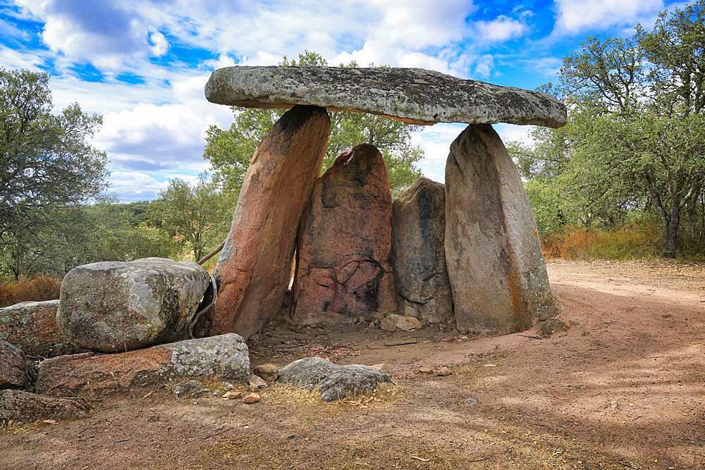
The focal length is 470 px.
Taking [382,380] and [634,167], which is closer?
[382,380]

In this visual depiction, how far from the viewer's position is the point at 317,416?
3129 mm

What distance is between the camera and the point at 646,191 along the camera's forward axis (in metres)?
13.0

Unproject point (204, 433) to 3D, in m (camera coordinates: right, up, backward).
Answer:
(-0.91, -1.23, -2.91)

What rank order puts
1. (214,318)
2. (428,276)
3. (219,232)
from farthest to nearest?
(219,232)
(428,276)
(214,318)

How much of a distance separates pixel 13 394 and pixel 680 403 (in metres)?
4.56

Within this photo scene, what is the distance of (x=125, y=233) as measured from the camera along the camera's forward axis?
17.4m

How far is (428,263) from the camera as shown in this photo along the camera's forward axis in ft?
23.4

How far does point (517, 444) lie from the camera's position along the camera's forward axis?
8.83 ft

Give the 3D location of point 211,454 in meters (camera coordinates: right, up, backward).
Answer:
(-0.78, -1.22, -2.61)

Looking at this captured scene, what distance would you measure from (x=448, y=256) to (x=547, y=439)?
4060 millimetres

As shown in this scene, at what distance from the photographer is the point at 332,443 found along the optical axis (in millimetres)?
2668

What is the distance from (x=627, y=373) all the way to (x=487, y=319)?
2.40 meters

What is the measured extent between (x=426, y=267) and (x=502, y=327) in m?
1.49

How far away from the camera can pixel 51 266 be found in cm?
1241

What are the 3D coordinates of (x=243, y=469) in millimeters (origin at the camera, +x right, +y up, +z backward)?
(-561, -1209, -2426)

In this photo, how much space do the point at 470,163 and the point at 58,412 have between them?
17.6ft

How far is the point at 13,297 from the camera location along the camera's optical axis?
10.6m

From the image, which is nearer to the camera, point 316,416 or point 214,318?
point 316,416

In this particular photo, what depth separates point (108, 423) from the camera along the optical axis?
3.19m

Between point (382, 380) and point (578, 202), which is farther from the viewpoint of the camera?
point (578, 202)

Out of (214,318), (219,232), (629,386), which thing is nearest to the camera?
(629,386)

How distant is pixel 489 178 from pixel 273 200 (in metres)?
2.90
